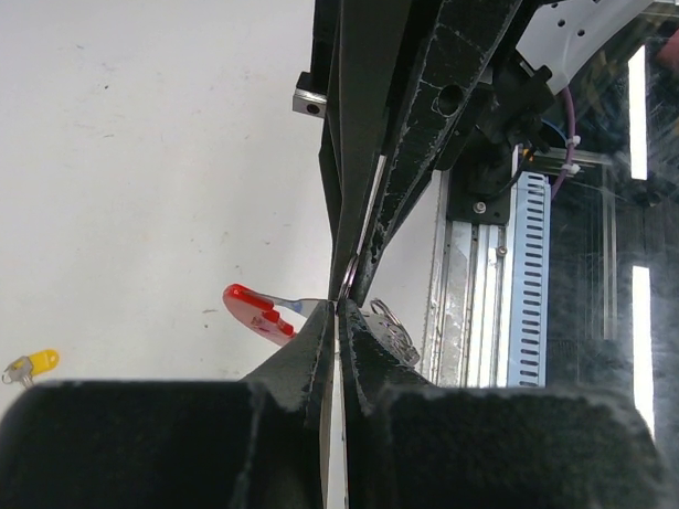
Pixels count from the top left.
The estimated distance from the surface at column 401, row 150 to the surface at column 7, row 7 is 743 mm.
From the viewpoint of this photo, the surface at column 7, row 7 is 604 mm away.
Of the surface at column 182, row 36 and the surface at column 592, row 246, the more distant from the viewpoint is the surface at column 182, row 36.
Relative to the camera, the surface at column 612, row 65 sits at a depth of 557 mm.
For the surface at column 401, row 150 versus the surface at column 159, row 181, closer to the camera is the surface at column 401, row 150.
From the lens, the surface at column 617, row 351 is about 448 mm away.
The 3D distance between the surface at column 592, row 246 and the surface at column 182, row 36 comes to 580 mm.
